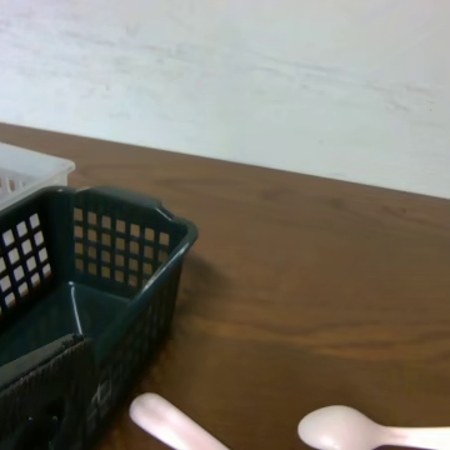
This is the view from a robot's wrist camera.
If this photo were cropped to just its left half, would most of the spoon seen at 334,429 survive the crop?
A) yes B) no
B
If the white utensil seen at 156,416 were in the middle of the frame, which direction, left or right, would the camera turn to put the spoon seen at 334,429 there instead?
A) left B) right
B
